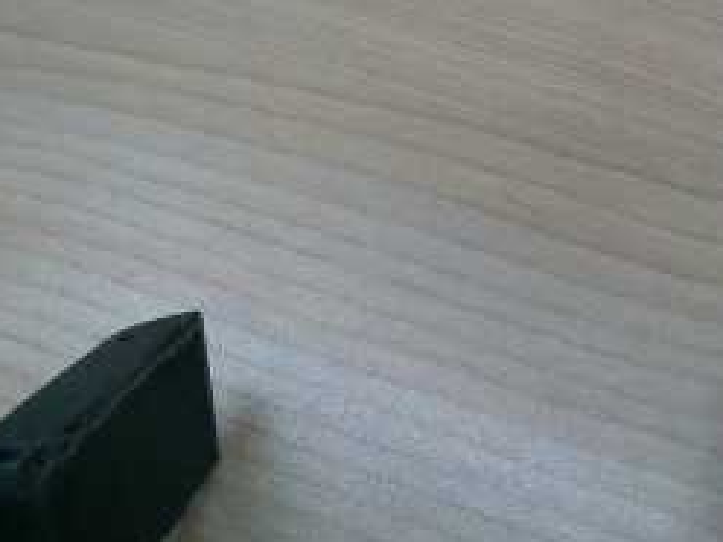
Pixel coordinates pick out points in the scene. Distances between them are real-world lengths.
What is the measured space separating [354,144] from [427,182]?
17 millimetres

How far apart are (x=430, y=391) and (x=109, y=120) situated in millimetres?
87

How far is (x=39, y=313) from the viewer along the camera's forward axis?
0.117 m

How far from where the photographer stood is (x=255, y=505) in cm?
9.6

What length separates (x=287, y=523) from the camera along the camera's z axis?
0.308 feet

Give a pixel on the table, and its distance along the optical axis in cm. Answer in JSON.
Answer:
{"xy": [561, 123], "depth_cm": 12.3}

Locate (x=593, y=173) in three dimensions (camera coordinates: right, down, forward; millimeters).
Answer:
(44, -19, 117)

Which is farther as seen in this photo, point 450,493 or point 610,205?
point 610,205

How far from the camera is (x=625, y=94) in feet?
0.411

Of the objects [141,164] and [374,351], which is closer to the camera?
[374,351]

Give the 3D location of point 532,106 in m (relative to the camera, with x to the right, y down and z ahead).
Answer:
(0.035, -0.033, 0.126)

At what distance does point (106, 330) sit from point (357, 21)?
8.4 cm

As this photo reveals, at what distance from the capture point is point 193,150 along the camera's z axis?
0.131 m

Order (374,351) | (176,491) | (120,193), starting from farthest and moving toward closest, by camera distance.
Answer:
(120,193) → (374,351) → (176,491)

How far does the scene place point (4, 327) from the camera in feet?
0.382

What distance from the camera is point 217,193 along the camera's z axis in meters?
0.125

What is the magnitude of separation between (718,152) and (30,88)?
0.464ft

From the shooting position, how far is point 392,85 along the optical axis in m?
0.134
